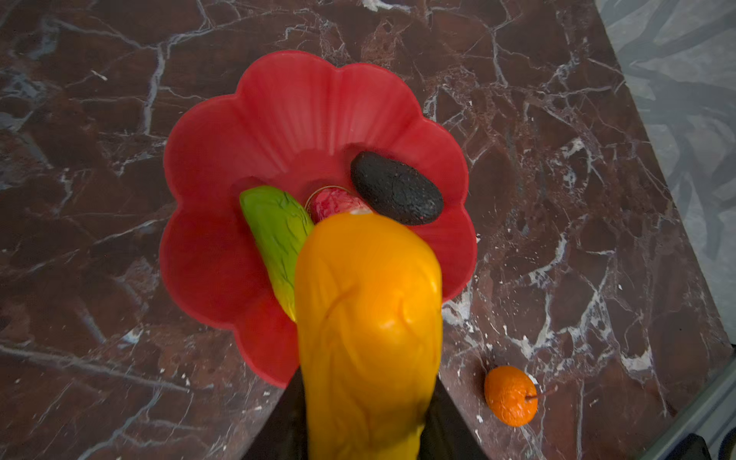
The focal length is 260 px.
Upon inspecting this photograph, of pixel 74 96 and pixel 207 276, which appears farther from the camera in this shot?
pixel 74 96

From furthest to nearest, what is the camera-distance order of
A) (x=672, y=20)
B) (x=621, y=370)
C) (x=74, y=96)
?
(x=672, y=20) > (x=621, y=370) > (x=74, y=96)

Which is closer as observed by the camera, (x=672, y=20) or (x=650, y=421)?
(x=650, y=421)

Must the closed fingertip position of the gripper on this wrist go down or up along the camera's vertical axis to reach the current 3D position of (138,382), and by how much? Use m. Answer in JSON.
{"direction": "down", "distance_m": 0.058}

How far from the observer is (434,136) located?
252 millimetres

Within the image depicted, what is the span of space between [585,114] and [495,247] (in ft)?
0.901

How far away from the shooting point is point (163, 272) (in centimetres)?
16.7

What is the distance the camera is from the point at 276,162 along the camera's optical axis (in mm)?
242

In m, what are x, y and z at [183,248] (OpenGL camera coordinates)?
(-0.126, -0.013, -0.177)

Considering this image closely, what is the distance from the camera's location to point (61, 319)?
187 millimetres

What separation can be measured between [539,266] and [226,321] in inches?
13.62

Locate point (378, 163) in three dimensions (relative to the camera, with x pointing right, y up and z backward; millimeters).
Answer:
(11, 55, -234)

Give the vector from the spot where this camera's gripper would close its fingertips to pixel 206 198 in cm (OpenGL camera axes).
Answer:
(-12.0, 7.2, -9.9)

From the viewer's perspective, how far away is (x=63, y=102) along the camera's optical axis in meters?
0.207

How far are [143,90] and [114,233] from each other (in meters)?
0.118

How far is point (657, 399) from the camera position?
1.147ft

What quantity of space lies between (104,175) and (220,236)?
0.108 metres

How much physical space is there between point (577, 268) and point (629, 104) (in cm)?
30.9

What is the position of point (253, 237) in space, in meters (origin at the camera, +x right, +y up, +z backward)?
(-0.097, -0.007, -0.221)

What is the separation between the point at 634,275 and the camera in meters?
0.375

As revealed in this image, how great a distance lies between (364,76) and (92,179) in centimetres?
23.7

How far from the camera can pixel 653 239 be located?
1.314ft

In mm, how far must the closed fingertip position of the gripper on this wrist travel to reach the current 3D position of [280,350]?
120

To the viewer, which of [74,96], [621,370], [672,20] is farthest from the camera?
[672,20]

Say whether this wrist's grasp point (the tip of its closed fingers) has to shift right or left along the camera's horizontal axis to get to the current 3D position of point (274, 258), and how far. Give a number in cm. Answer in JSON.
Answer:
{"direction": "left", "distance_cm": 6.9}

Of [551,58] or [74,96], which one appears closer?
[74,96]

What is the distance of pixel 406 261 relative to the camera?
0.068 m
